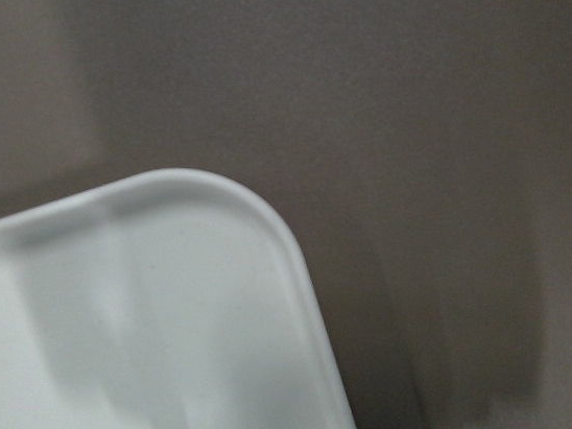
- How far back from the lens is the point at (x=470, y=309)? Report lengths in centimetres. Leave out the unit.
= 14.3
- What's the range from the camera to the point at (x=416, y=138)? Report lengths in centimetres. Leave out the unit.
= 13.4
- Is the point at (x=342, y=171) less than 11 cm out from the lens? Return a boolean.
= false
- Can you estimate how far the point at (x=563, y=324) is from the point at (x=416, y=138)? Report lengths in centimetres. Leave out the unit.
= 6.9
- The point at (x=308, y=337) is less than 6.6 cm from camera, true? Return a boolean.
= false
